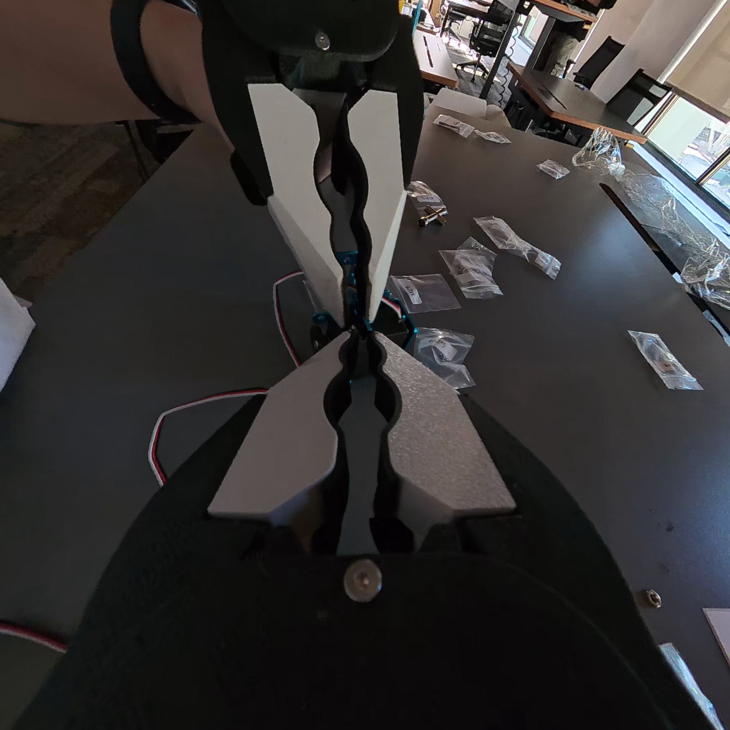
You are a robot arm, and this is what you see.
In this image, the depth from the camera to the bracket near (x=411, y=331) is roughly 6.8 in.
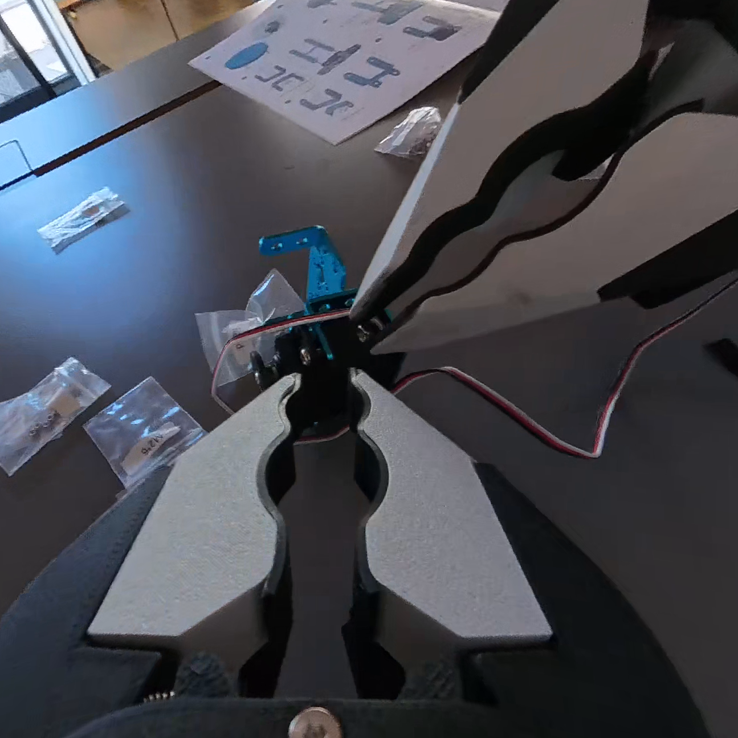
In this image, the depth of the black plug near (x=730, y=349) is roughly 7.6 in.
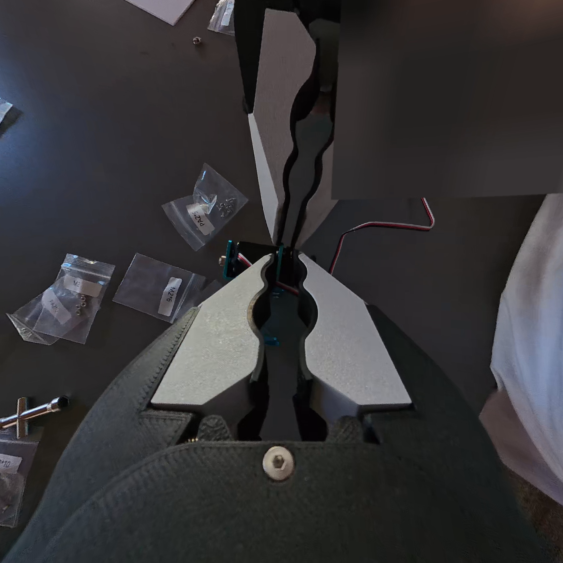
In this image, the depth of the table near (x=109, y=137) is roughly 9.1 in.
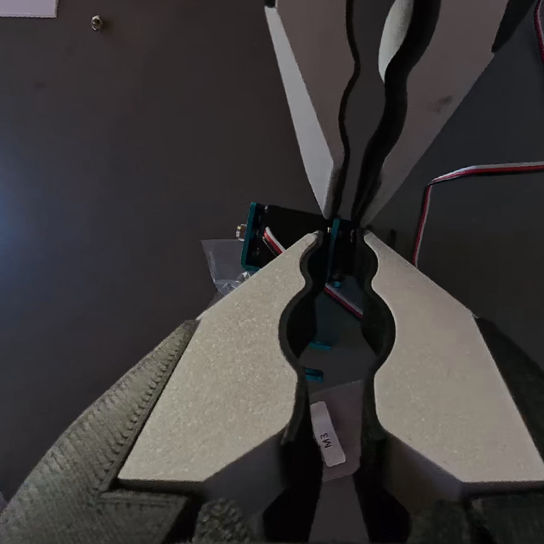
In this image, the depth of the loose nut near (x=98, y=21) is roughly 10.2 in.
